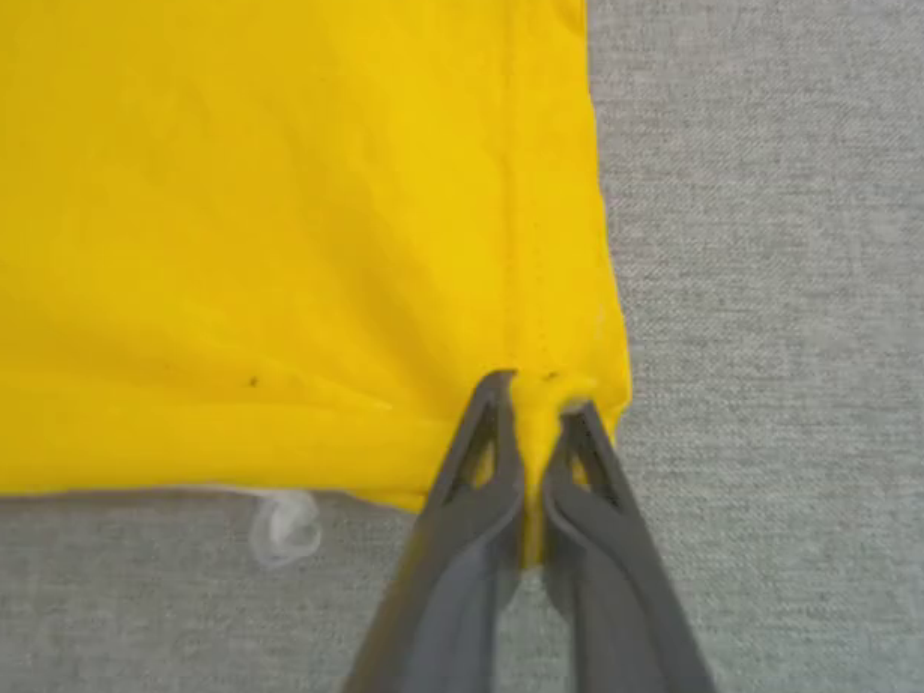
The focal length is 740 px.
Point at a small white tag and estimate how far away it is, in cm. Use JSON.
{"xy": [284, 528], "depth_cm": 12.6}
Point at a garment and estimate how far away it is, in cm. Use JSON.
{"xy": [140, 161], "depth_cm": 14.6}
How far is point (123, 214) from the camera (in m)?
0.14
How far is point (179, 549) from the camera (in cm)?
12.6
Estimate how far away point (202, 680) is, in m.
0.12
